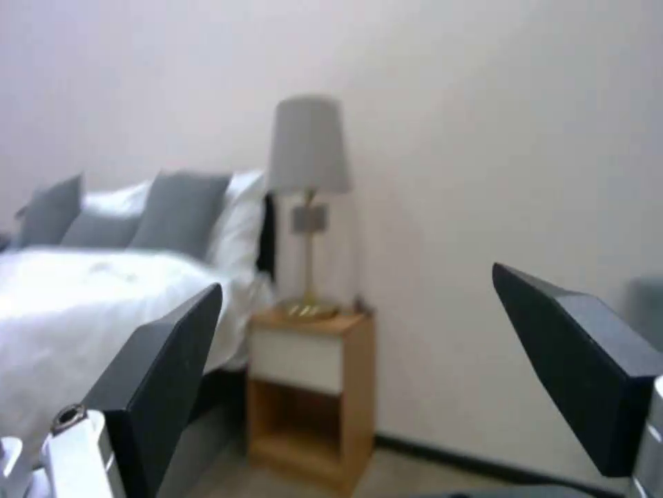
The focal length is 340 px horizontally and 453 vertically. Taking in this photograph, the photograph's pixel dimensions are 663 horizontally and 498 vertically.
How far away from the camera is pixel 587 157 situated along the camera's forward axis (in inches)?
42.09

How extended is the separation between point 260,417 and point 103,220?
0.990 metres

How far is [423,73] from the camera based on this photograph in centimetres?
126.3

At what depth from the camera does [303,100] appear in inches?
45.39

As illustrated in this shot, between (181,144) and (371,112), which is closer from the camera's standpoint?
(371,112)

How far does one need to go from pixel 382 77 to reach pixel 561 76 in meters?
0.602

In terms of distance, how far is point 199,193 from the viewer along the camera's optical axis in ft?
4.435

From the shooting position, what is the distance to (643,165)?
1.012m

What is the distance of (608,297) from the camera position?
1053 millimetres

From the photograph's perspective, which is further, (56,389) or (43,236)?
(43,236)

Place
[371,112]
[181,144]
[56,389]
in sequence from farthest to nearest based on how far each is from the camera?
[181,144]
[371,112]
[56,389]

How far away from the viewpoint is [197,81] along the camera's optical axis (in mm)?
1695

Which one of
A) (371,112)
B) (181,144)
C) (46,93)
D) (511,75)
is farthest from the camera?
(46,93)

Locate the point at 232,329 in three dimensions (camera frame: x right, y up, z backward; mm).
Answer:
(-330, -211, -1137)

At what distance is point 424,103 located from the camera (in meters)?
1.269

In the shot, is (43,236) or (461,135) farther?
(43,236)

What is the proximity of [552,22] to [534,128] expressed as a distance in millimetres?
252

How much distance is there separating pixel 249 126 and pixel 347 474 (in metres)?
1.178

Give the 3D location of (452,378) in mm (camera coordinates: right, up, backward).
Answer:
(452, -370, -1257)

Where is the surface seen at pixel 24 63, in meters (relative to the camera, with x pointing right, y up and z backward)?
(-1.999, 0.893, -2.199)

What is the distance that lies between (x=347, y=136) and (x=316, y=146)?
11.60 inches

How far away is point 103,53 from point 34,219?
815mm

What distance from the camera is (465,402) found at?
123.6cm
